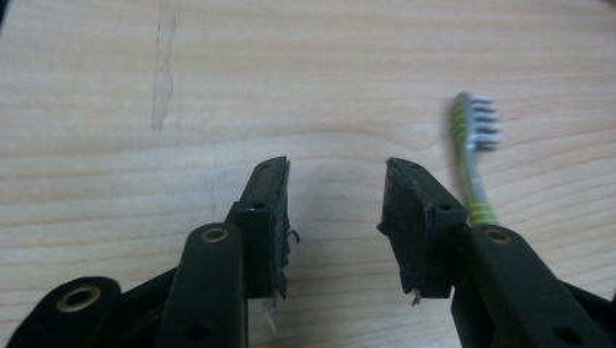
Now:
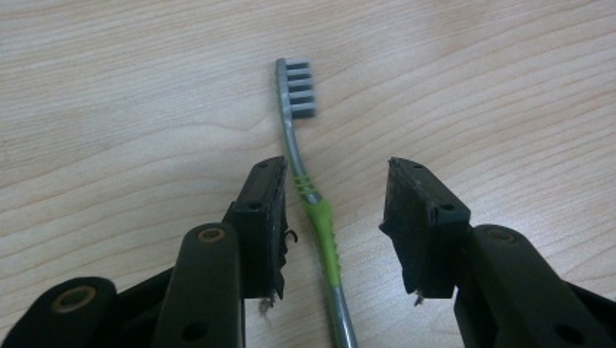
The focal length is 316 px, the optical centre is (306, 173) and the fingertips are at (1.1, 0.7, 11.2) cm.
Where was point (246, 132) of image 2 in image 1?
[418, 152]
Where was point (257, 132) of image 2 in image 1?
[430, 154]
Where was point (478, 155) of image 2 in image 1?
out of view
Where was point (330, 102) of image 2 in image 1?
[518, 139]
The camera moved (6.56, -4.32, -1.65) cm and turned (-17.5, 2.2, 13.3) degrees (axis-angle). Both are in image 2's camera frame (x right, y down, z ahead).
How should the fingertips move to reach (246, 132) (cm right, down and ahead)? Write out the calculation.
Match in image 1: (418, 152)
Lens distortion: small
Without the rotation = (418, 152) rotated by (17.5, -2.2, -13.3) degrees = (393, 25)
Disparity in x = 393 - 246 = 147 px
Pixels from centre = 393 - 306 = 87 px
Depth = (focal length * move right - pixels from centre * move ahead) / disparity = (316 * 6.56 - 87 * (-1.65)) / 147 = (2072.96 - (-143.55)) / 147 = 2216.51 / 147 = 15.1 cm
Right of the camera = (x - centre x) * depth / focal length = (246 - 306) * 15.1 / 316 = -2.9 cm
Down from the camera = (y - centre y) * depth / focal length = (132 - 173) * 15.1 / 316 = -2.0 cm
Offset = (right, down, depth) - fingertips = (-2.9, -2.0, 15.1) - (1.1, 0.7, 11.2) = (-4.0, -2.7, 3.9) cm
Between the fingers? no
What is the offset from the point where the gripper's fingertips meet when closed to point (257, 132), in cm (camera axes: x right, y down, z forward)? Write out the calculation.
Match in image 1: (430, 154)
Lens distortion: small
Without the rotation = (430, 154) rotated by (17.5, -2.2, -13.3) degrees = (406, 24)
Disparity in x = 406 - 257 = 149 px
Pixels from centre = 406 - 306 = 100 px
Depth = (focal length * move right - pixels from centre * move ahead) / disparity = (316 * 6.56 - 100 * (-1.65)) / 149 = (2072.96 - (-165)) / 149 = 2237.96 / 149 = 15.0 cm
Right of the camera = (x - centre x) * depth / focal length = (257 - 306) * 15.0 / 316 = -2.3 cm
Down from the camera = (y - centre y) * depth / focal length = (132 - 173) * 15.0 / 316 = -1.9 cm
Offset = (right, down, depth) - fingertips = (-2.3, -1.9, 15.0) - (1.1, 0.7, 11.2) = (-3.4, -2.6, 3.8) cm
Between the fingers? no
